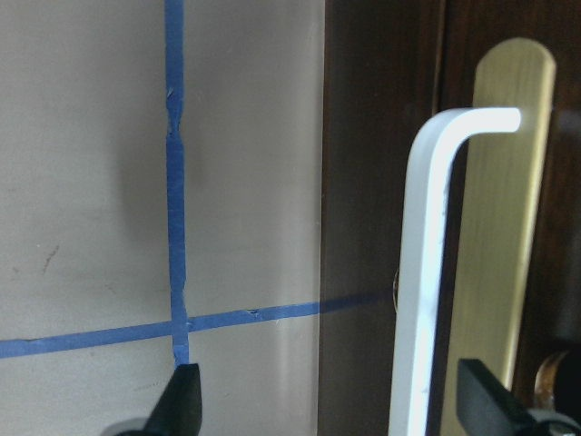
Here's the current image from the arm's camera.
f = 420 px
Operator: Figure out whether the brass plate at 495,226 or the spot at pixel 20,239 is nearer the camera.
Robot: the brass plate at 495,226
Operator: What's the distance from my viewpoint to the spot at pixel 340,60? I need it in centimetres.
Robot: 24.6 cm
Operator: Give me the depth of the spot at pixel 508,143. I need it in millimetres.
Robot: 132 mm
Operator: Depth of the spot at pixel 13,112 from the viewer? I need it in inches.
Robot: 8.7 in
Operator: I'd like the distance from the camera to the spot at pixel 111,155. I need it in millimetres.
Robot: 241 mm
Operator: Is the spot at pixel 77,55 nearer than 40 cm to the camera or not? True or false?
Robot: true
